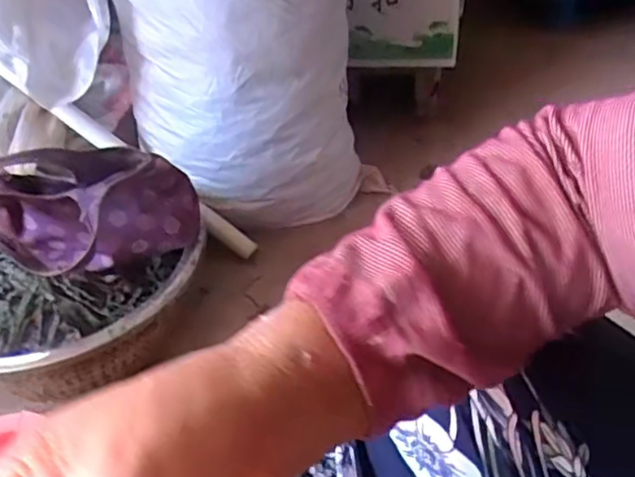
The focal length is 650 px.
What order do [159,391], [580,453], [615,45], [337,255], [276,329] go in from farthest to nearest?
[615,45] → [580,453] → [337,255] → [276,329] → [159,391]

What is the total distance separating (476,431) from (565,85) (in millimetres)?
2009

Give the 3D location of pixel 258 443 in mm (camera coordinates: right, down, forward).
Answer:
(-19, 67, 211)

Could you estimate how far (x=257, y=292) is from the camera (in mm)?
1020

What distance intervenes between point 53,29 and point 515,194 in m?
0.961

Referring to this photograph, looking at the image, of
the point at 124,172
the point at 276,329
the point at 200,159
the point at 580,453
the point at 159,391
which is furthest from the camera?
the point at 200,159

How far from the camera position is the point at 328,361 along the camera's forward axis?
22.6cm

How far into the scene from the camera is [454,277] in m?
0.255

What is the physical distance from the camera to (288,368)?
220 millimetres

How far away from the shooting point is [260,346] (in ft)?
0.725

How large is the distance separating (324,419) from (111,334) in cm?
58.4

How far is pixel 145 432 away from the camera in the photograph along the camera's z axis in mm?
182

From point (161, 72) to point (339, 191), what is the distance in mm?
366

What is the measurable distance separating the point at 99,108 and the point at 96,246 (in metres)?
0.424

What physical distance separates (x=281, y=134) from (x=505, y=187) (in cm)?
77.9

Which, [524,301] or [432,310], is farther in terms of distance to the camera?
[524,301]

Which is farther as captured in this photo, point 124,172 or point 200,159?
point 200,159

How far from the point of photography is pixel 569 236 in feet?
0.887

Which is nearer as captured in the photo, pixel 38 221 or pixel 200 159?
pixel 38 221

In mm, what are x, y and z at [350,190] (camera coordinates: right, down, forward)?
(58, -86, 1175)

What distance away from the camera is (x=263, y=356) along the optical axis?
219mm

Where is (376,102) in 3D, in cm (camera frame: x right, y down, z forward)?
(13.0, -29.7, 142.5)

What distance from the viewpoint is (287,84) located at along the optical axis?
1000 millimetres
